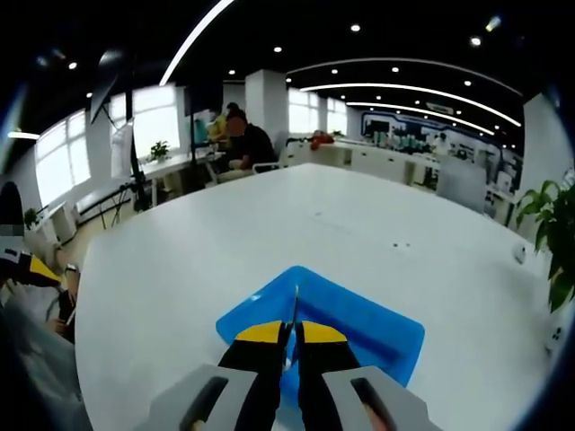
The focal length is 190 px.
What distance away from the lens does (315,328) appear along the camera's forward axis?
9.1 cm

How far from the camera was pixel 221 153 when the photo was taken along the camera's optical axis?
6.783 feet

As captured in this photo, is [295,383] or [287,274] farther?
[287,274]

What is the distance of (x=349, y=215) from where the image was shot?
466 millimetres

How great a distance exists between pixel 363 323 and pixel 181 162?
2075mm

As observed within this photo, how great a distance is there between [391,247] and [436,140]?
5.116m

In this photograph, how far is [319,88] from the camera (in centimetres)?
450.8

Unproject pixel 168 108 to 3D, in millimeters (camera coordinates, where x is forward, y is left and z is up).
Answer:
(2843, 2616, 2617)

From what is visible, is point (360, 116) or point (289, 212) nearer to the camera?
point (289, 212)

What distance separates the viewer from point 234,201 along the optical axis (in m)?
0.557

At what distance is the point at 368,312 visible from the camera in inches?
6.73

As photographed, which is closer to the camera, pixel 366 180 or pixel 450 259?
pixel 450 259

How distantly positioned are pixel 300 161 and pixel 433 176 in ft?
10.704

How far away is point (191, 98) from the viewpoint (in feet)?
4.125

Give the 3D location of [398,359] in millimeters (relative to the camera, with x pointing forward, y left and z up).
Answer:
(144, -117, -140)

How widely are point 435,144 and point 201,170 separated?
16.765 feet

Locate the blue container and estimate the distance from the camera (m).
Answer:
(368,328), 0.174 m

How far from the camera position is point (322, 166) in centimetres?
101.2
